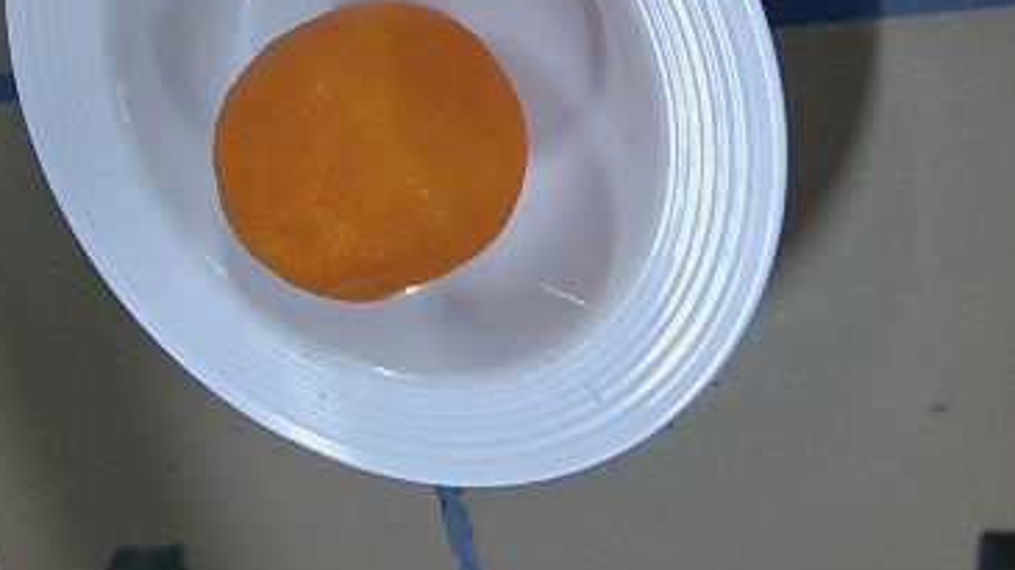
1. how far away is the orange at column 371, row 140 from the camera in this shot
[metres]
0.288 m
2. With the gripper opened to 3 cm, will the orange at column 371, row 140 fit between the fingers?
no
